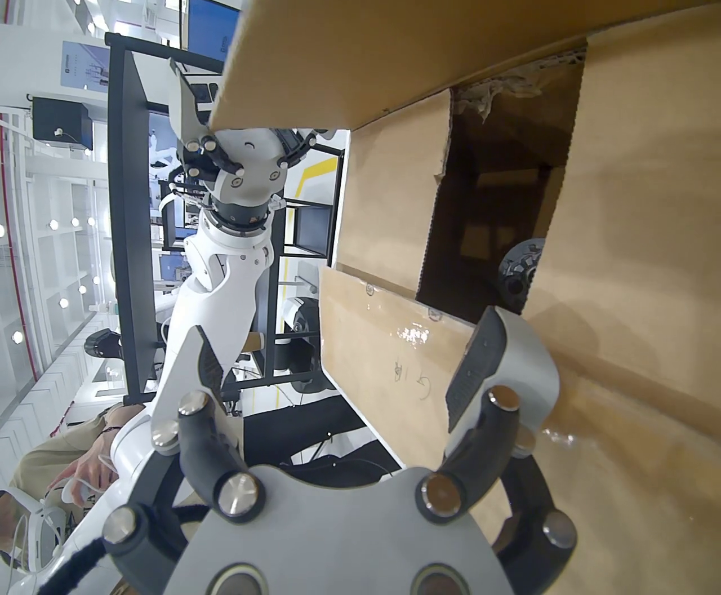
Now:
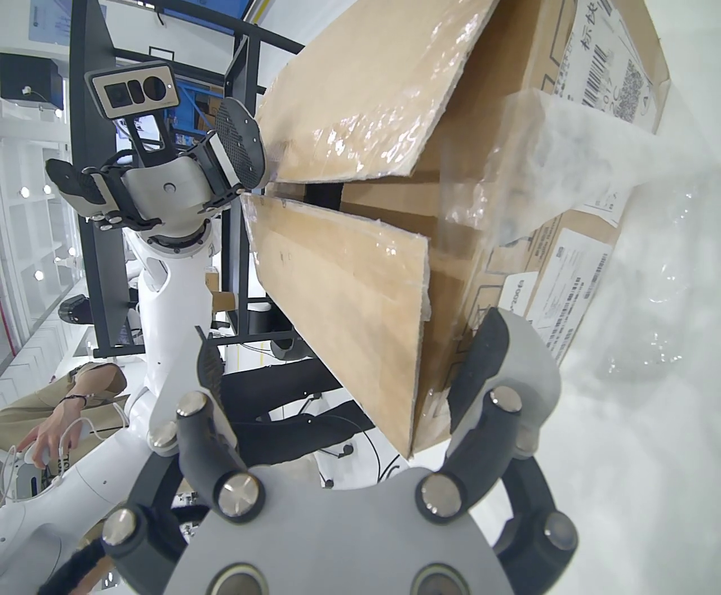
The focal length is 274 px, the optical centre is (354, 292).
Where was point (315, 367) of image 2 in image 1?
[339, 406]
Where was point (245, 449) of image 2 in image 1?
hidden
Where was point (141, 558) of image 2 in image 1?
on the gripper
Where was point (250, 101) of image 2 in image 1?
hidden
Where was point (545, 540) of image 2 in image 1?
on the gripper
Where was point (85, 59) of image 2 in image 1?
[124, 114]
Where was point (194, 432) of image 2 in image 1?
on the gripper
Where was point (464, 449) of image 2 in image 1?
on the gripper
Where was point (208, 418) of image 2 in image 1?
on the gripper
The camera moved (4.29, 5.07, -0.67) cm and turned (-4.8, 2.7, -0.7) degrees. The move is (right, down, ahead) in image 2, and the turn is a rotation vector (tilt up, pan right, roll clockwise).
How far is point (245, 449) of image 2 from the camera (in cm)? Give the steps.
Same point in image 1: hidden, so can't triangulate
Depth ≈ 83.6 cm
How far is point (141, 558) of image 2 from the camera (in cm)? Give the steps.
Same point in image 1: it moves with the camera, so can't triangulate
Depth ≈ 5.0 cm
